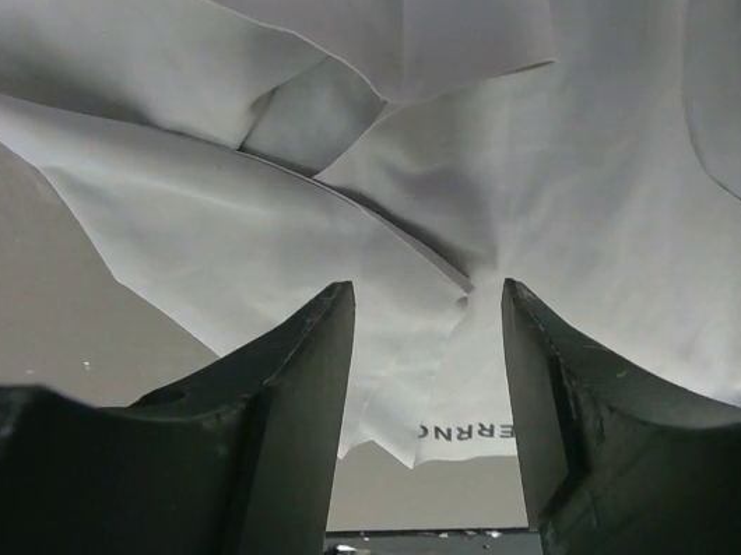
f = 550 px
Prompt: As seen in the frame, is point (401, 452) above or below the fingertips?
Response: below

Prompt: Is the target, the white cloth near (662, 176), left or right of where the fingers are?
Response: right

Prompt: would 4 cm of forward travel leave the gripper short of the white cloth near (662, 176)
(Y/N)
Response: N

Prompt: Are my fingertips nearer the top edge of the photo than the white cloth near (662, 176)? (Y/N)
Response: N

